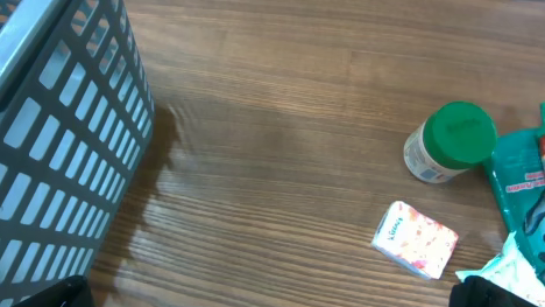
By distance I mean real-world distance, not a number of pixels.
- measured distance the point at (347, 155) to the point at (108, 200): 26cm
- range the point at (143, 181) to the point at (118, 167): 9cm
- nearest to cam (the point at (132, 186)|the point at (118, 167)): The point at (118, 167)
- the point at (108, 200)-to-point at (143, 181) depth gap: 8cm
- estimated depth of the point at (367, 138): 45cm
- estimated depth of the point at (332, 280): 40cm
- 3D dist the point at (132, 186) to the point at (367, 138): 28cm
